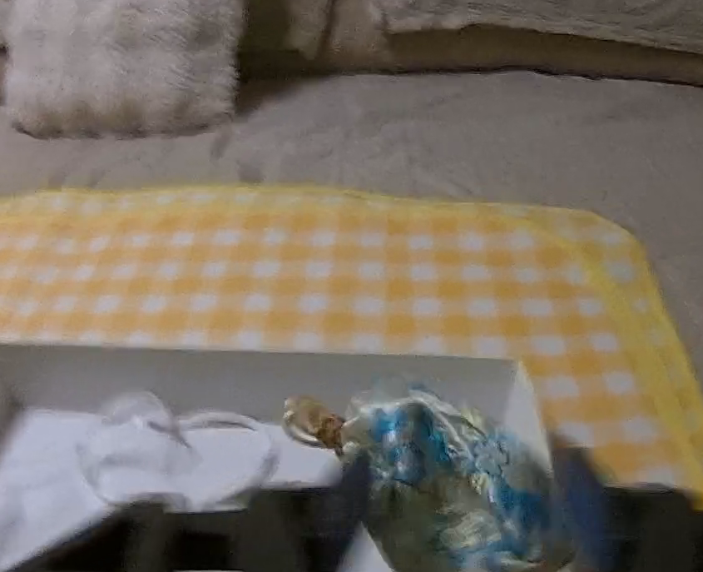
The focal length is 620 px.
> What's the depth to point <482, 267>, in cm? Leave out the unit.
45.2
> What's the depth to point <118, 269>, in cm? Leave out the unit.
46.6
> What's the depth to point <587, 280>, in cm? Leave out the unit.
43.4
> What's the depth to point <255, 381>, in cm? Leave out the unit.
32.3
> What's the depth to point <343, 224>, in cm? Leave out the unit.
50.1
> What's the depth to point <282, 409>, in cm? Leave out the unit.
32.9
